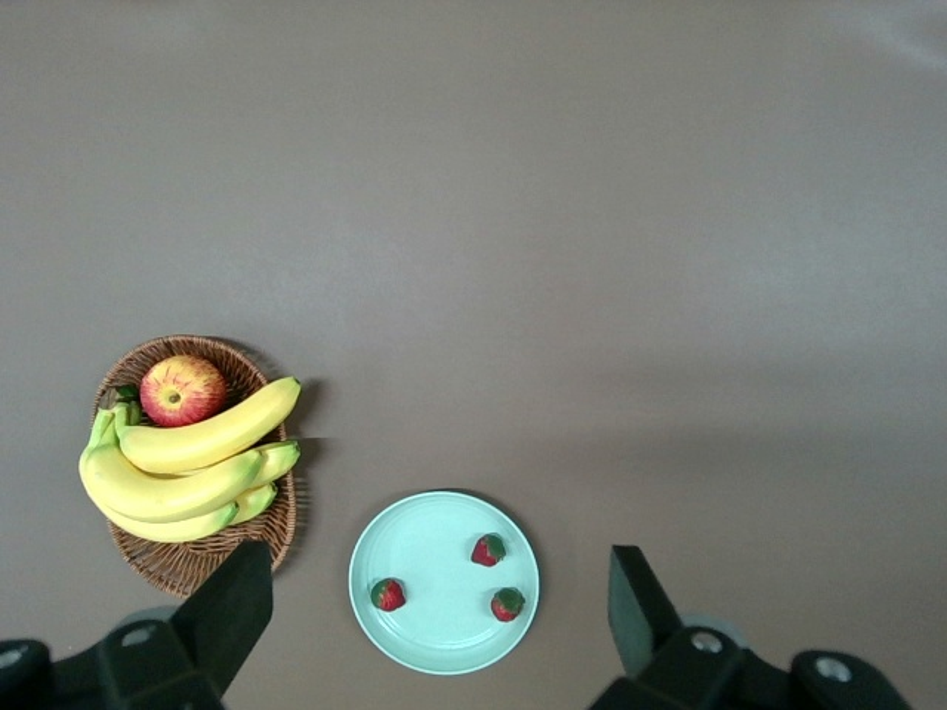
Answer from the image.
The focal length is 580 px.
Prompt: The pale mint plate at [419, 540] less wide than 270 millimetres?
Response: yes

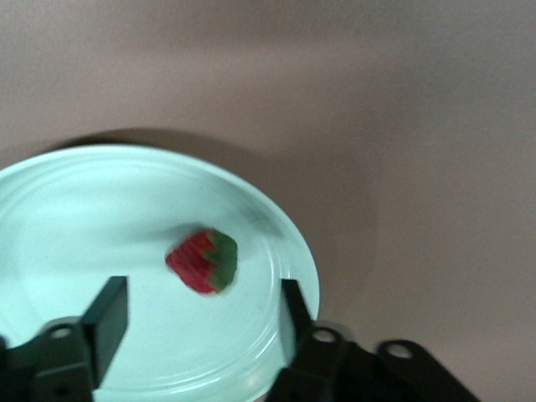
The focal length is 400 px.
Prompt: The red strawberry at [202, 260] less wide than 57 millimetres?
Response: yes

